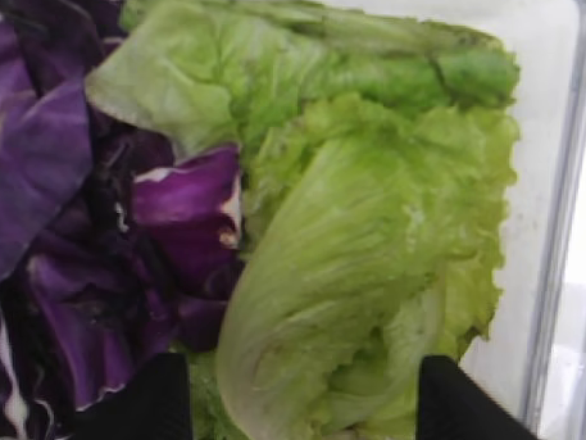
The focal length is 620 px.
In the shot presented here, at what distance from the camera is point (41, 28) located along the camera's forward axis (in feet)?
0.484

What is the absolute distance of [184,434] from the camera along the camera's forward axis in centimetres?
11.3

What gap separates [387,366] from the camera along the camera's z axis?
160 millimetres

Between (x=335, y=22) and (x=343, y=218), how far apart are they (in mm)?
44

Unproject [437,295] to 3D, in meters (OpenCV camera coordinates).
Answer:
(0.036, 0.019, 0.154)

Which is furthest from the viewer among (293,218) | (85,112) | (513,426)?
(85,112)

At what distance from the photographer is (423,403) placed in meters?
0.110

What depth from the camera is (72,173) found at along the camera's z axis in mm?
155

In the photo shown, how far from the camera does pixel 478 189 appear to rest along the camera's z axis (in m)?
0.143

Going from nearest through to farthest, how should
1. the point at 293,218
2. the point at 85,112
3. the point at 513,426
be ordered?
the point at 513,426, the point at 293,218, the point at 85,112

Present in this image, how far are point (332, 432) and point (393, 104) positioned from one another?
0.090m

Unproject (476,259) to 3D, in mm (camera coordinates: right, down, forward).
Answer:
(46, 10, 155)

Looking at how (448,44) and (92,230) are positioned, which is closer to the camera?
(448,44)

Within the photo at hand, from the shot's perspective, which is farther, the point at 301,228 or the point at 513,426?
the point at 301,228

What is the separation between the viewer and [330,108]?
13.4 centimetres

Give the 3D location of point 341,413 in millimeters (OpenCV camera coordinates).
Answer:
(13, 52, 168)

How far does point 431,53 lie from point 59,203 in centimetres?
9.5

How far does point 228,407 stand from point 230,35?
8.8 centimetres

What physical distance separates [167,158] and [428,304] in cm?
7.3

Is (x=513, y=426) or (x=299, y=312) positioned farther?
(x=299, y=312)

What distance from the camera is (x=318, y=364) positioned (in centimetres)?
15.0

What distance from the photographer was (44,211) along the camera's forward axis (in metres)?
0.155

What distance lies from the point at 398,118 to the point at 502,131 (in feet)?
0.082
